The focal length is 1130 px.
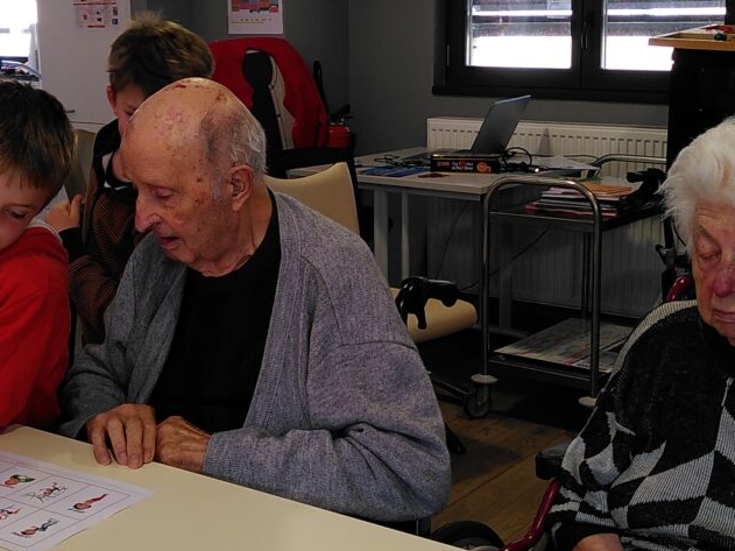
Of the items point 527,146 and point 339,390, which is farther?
point 527,146

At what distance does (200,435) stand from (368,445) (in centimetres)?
26

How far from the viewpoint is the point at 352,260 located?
1735 mm

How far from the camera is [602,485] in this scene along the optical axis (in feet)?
5.66

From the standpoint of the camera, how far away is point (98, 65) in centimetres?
534

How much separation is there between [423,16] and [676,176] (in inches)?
141

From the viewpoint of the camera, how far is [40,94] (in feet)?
6.00

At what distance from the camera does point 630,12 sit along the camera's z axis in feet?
15.4

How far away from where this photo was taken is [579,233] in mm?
4876

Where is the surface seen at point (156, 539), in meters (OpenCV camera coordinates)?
(-0.26, 0.32, 1.38)

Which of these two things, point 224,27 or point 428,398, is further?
point 224,27

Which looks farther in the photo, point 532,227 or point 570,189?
point 532,227

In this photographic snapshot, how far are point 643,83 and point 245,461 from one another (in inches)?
137

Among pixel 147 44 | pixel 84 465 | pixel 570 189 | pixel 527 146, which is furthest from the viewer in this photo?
pixel 527 146

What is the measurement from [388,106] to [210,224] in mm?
3711

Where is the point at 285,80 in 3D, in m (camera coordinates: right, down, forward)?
(-0.33, -0.78, 4.50)

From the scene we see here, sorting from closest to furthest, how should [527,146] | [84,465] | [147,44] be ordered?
[84,465] → [147,44] → [527,146]

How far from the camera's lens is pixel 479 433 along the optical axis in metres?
3.93

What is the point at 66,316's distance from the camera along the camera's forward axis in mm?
1815

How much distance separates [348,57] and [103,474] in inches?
158

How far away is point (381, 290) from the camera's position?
5.69 feet

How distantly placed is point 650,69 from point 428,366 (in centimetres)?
152

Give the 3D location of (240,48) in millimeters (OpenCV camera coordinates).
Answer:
(-506, -905, 4460)
